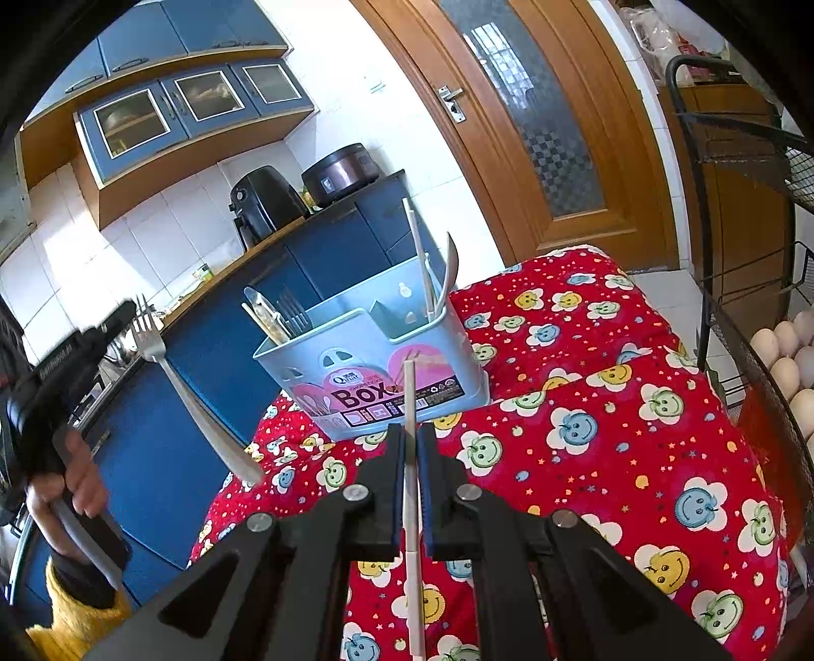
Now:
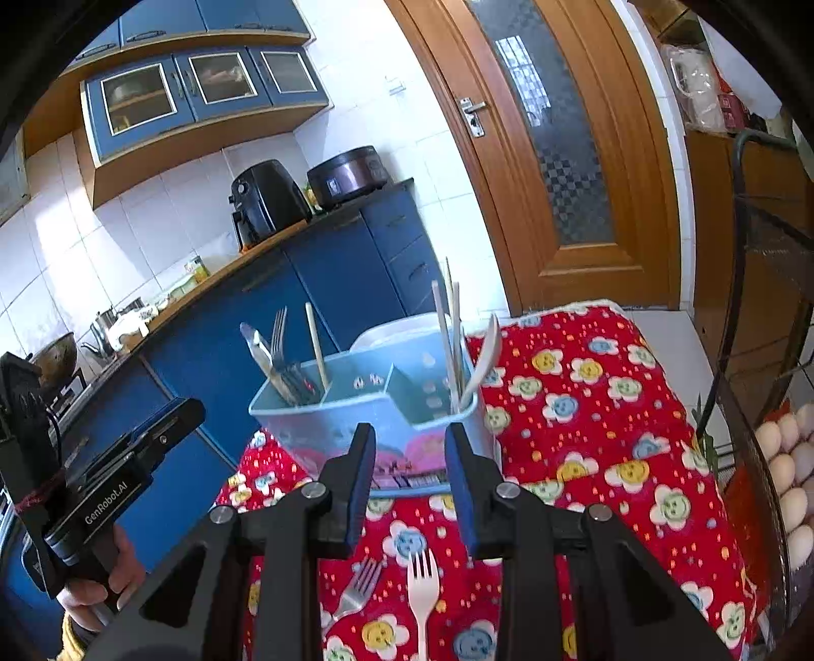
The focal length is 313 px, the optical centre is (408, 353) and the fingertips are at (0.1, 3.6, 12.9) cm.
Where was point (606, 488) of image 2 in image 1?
[589, 391]
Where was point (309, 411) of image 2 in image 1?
[299, 340]
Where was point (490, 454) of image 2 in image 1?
[474, 379]
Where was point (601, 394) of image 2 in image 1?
[580, 318]
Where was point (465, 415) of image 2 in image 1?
[436, 322]
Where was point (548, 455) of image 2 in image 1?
[533, 374]
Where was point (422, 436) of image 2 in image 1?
[401, 349]
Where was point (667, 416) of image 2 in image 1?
[648, 327]
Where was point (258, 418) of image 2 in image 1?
[261, 360]
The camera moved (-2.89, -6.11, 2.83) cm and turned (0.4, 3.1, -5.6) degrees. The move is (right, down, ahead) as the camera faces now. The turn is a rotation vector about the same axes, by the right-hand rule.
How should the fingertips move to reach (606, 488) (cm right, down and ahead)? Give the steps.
Same point in image 1: (589, 391)
Lens distortion: too large to triangulate
Estimated depth ~ 18.9 cm
Right of the camera ~ 15.3 cm
Down from the camera ~ 10.5 cm
Offset = (right, down, depth) - fingertips = (15.3, 10.5, 18.9) - (0.1, 3.6, 12.9) = (15.2, 6.9, 6.0) cm
Between the fingers? no
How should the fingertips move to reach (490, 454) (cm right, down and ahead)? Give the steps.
Same point in image 1: (474, 379)
Lens distortion: too large to triangulate
Estimated depth ~ 24.4 cm
Right of the camera ~ 6.8 cm
Down from the camera ~ 8.4 cm
Offset = (right, down, depth) - fingertips = (6.8, 8.4, 24.4) - (0.1, 3.6, 12.9) = (6.7, 4.8, 11.5) cm
Between the fingers? no
